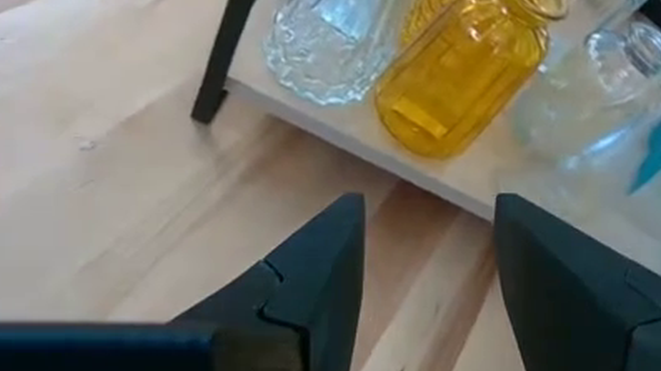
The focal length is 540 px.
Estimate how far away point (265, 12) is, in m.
0.32
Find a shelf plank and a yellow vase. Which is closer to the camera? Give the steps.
Shelf plank: pixel (645, 235), depth: about 37.1 cm
Yellow vase: pixel (453, 79), depth: about 27.7 cm
Comparison: 27.7 < 37.1
Answer: yellow vase
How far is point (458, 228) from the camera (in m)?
0.35
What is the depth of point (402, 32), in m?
0.29
